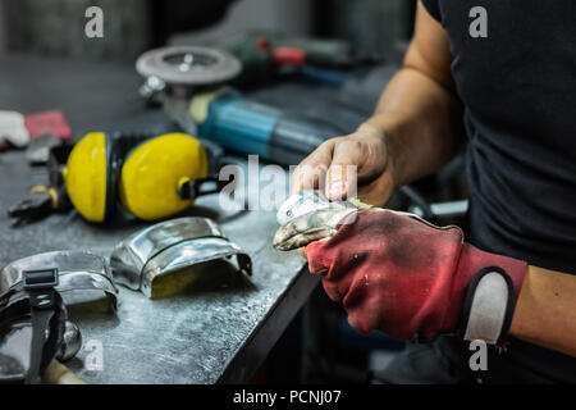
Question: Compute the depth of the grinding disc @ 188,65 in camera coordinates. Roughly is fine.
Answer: 131 centimeters.

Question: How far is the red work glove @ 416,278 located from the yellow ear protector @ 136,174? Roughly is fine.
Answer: 34 centimeters.

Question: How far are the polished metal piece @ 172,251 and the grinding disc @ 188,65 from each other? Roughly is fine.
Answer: 48 centimeters.

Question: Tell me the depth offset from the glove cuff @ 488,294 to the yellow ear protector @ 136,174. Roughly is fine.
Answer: 20 centimeters.

